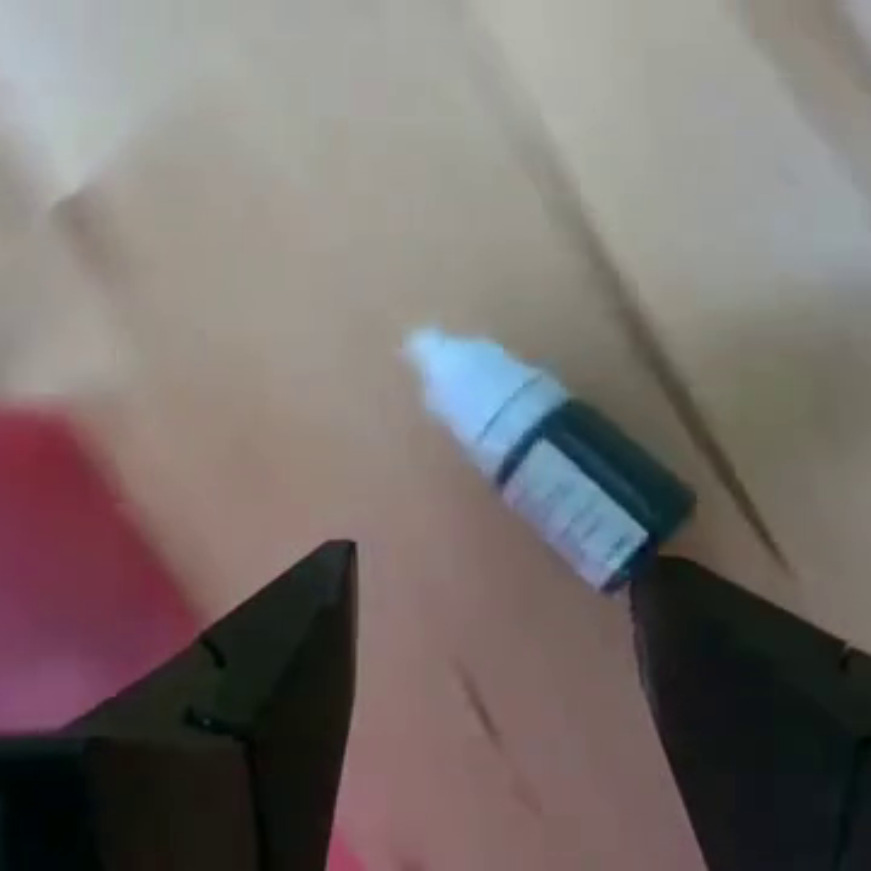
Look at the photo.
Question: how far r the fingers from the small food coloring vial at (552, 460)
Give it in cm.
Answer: Approximately 1.8 cm.

